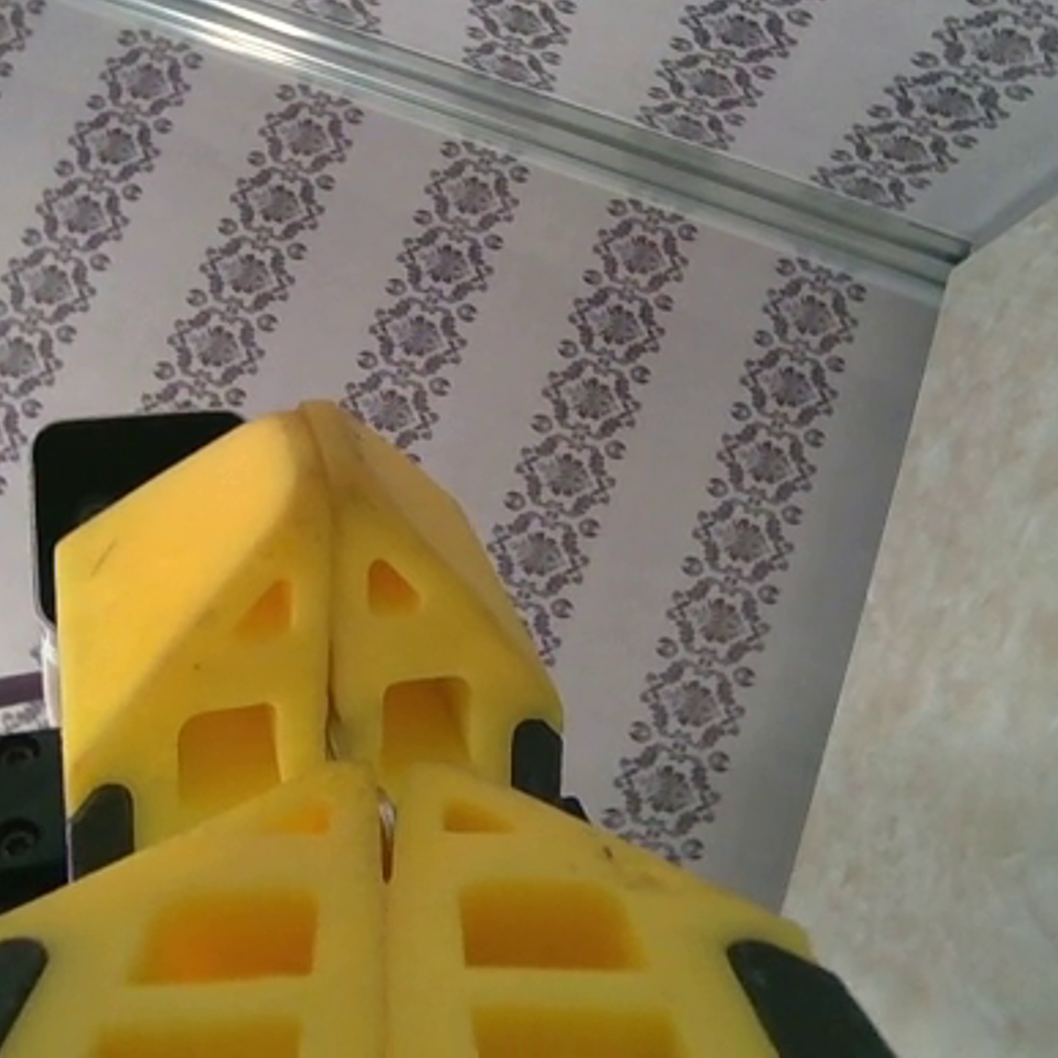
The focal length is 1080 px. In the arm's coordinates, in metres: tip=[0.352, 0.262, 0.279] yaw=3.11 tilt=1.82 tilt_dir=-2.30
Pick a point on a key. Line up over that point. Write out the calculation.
Key: pixel (381, 810)
Where the gripper would land: (393, 819)
Offset right in the image ≈ 0.001 m
Offset up in the image ≈ -0.014 m
Image right, in the arm's axes = (cos(yaw), sin(yaw)) = (cos(3.11), sin(3.11)) = (-1.000, 0.032)
Image up, in the arm's axes = (-sin(yaw), cos(yaw)) = (-0.032, -1.000)
Move = offset right × image right + offset up × image up = 0.001 × (-1.000, 0.032) + (-0.014) × (-0.032, -1.000) = (-0.001, 0.014) m
Target = tip + move = (0.352, 0.262) + (-0.001, 0.014) = (0.351, 0.276) m
Distance to move = √((-0.001)² + 0.014²) = 0.014 m
Lined up before the move (within 0.02 m)? 0.014 < 0.02, so yes
